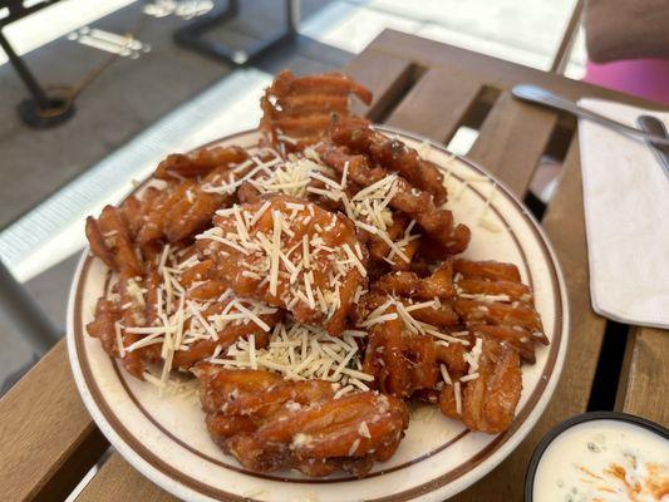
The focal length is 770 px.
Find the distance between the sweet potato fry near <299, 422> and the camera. ~12.1 inches
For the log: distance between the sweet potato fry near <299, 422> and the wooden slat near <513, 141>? ~10.2 inches
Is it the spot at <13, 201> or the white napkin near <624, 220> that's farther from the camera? the spot at <13, 201>
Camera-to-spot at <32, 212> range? ~22.8 inches
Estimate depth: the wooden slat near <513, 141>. ~19.1 inches
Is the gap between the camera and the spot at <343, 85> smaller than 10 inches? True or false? false
